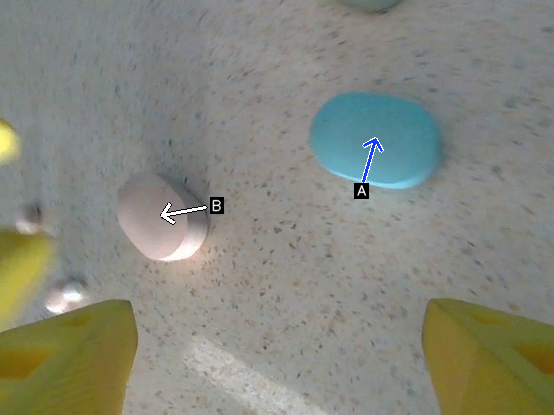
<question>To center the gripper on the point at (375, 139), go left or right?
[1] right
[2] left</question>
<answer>1</answer>
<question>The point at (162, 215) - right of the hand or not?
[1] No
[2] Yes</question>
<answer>1</answer>
